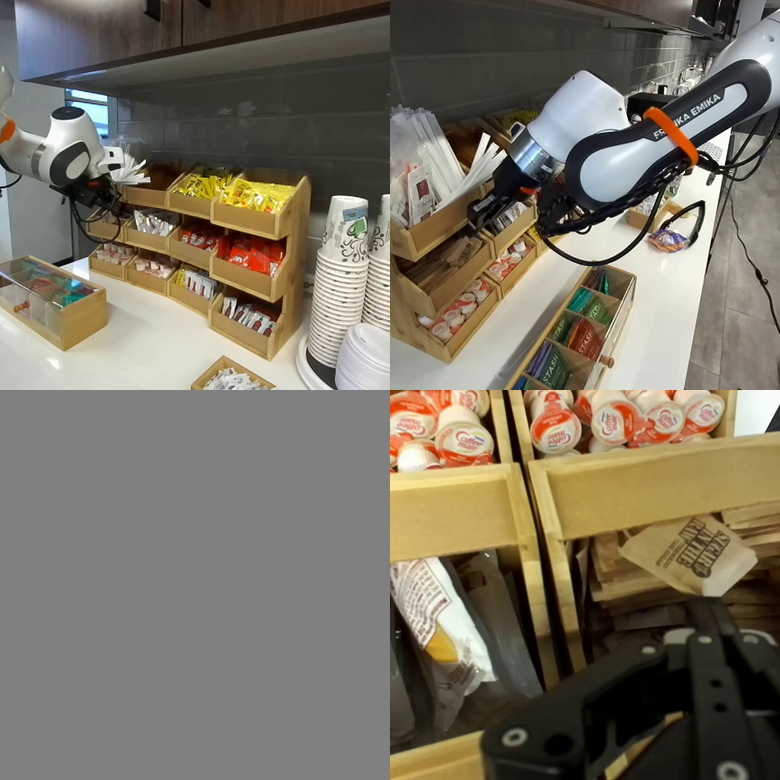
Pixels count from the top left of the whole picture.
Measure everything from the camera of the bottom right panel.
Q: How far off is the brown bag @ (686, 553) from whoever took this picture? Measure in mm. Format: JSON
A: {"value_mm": 186}
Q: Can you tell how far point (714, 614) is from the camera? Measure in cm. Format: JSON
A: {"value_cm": 14.3}
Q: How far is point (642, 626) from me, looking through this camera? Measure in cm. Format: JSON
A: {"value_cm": 25.9}
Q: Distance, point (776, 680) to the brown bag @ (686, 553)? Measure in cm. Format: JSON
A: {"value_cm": 10.0}
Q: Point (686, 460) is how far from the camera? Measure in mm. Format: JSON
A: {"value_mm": 213}
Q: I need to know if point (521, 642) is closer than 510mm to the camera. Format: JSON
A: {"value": true}
